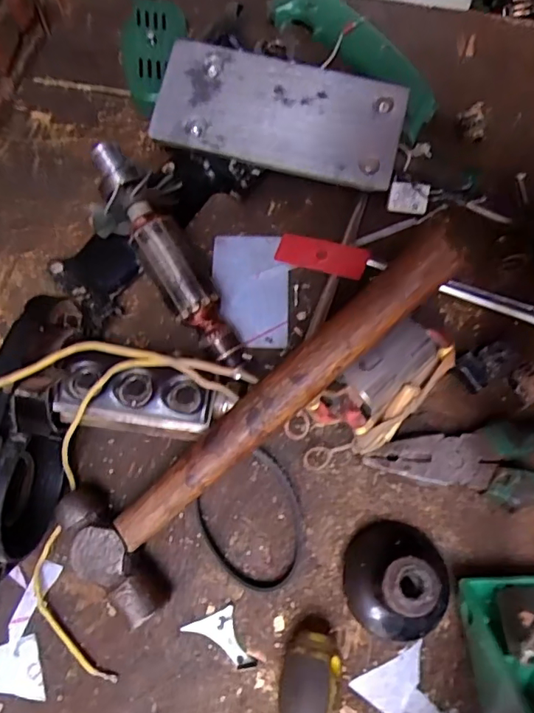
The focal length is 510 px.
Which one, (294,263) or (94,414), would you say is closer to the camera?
(94,414)

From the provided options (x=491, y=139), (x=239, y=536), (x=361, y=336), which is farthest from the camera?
(x=491, y=139)

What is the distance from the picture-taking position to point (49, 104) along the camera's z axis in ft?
1.31

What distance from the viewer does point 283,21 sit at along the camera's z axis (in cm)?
42.6

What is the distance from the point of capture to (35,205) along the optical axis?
0.36 metres

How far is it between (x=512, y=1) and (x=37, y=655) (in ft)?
5.90

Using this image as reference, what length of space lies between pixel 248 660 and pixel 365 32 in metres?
0.44

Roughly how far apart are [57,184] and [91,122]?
0.06 meters

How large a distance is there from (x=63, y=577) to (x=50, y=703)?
5.6 cm

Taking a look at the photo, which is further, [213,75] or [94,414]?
[213,75]

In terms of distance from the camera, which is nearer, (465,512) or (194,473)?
(194,473)

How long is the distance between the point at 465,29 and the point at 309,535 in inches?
16.58

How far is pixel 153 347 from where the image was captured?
0.32 meters

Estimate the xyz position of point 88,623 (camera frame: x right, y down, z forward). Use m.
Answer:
(-0.093, 0.138, 0.263)

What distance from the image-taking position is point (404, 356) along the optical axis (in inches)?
10.39

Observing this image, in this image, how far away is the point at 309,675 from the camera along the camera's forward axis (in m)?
0.23

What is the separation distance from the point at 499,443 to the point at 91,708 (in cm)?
25.3

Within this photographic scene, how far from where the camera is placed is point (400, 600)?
238mm

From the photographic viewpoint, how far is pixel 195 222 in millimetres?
354

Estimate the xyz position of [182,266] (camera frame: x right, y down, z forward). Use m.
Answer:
(-0.048, -0.051, 0.289)

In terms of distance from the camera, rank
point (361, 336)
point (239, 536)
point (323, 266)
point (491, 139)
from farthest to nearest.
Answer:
1. point (491, 139)
2. point (323, 266)
3. point (239, 536)
4. point (361, 336)

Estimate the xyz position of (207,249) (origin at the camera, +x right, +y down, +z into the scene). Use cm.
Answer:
(-4.1, -7.3, 34.8)

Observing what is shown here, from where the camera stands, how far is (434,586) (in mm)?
238
